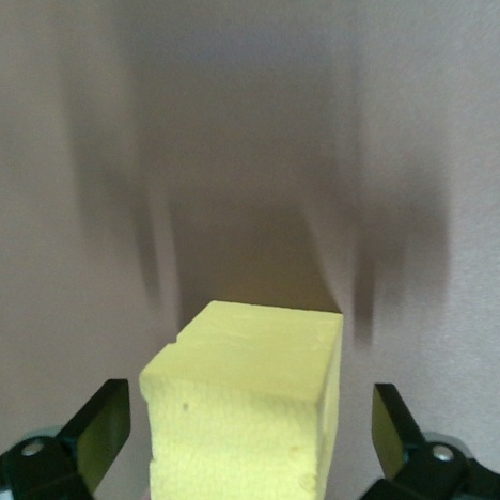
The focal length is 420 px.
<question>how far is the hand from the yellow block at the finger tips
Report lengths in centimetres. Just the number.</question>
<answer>4.6</answer>
